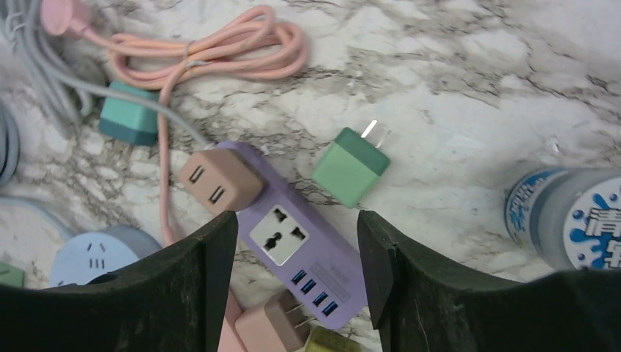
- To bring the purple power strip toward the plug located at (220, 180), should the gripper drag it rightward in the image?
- No.
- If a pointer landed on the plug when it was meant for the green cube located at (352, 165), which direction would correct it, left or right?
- Right.
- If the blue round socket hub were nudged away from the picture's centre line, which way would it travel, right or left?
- Left.
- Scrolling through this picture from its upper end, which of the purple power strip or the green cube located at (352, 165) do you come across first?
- The green cube.
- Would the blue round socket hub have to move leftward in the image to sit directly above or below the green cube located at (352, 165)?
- No.
